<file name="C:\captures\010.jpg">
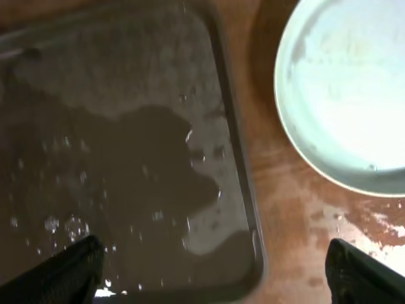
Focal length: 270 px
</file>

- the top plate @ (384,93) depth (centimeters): 22
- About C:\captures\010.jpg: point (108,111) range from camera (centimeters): 27
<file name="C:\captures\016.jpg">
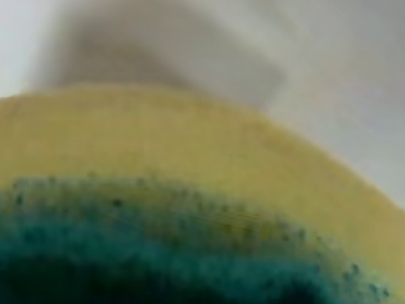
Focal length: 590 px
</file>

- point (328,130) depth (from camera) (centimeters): 11
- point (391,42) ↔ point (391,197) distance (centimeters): 3
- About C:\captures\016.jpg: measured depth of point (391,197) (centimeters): 12
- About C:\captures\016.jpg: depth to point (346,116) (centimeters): 11
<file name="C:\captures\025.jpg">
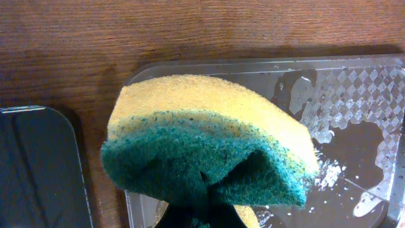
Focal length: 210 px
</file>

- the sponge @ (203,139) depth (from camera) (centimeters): 7
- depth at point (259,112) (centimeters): 7
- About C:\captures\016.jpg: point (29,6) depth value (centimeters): 10
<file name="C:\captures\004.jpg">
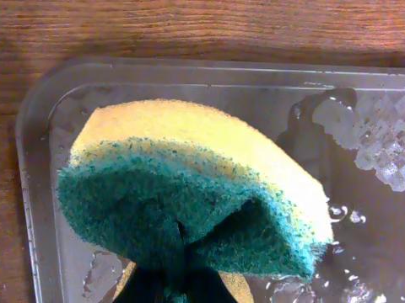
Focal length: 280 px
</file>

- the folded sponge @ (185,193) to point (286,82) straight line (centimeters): 15
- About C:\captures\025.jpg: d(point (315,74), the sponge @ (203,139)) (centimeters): 24
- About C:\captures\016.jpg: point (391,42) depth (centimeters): 11
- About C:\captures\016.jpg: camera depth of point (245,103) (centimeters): 11
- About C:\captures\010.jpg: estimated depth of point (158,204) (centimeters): 28
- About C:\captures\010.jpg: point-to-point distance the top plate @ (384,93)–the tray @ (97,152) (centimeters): 27
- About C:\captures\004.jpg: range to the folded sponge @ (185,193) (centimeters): 7
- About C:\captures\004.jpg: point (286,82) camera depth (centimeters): 20
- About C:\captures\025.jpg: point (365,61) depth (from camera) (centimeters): 27
